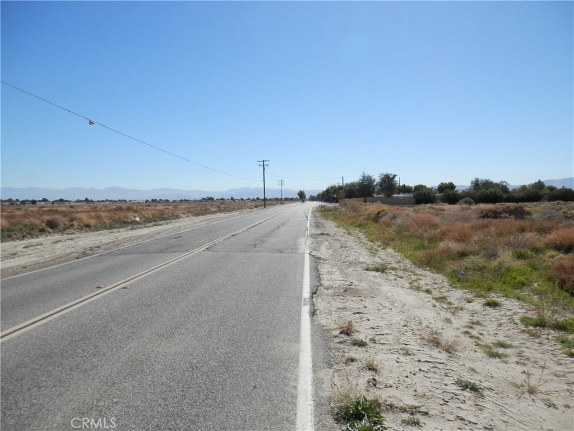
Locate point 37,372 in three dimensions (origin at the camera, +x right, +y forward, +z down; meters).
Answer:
(-2.94, 3.82, 1.85)

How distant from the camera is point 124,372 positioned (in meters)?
3.80

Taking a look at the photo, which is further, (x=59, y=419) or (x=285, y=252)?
(x=285, y=252)

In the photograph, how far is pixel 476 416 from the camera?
311cm

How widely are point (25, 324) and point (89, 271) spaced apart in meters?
4.35

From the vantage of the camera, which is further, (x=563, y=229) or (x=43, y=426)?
(x=563, y=229)

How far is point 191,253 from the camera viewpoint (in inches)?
477

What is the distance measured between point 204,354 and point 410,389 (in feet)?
8.28

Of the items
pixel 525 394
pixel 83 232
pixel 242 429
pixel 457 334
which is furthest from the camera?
pixel 83 232

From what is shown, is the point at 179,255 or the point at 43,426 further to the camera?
the point at 179,255

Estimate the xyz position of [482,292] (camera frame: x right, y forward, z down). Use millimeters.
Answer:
(4469, 7418, 1763)

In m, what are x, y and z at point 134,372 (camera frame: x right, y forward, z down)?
(-1.78, 3.80, 1.84)

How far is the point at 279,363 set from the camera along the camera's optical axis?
158 inches

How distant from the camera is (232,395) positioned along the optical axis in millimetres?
3344

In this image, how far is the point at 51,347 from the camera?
4484 millimetres

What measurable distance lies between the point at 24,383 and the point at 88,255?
1057cm

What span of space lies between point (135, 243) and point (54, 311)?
10488 millimetres

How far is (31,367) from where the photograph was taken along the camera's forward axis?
3.95 m

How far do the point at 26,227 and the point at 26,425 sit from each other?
22565mm

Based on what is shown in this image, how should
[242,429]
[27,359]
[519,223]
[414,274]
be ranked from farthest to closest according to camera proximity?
1. [519,223]
2. [414,274]
3. [27,359]
4. [242,429]

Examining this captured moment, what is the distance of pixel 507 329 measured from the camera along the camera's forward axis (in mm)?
5375

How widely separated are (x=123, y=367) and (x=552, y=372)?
17.2 ft

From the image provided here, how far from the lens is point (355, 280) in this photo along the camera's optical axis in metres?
8.55
